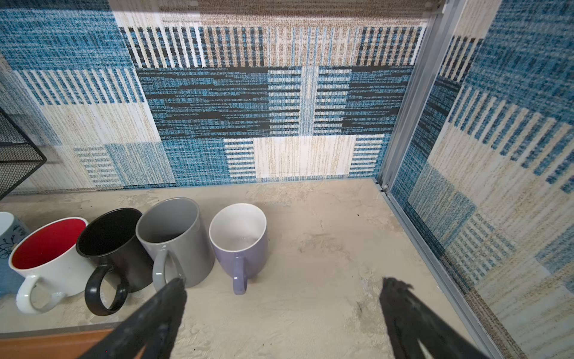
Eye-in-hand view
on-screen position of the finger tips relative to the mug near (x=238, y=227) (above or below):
below
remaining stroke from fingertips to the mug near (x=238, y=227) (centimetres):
23.0
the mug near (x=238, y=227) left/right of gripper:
left
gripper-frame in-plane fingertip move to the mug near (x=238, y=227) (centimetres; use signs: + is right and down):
[-8.0, 15.6]
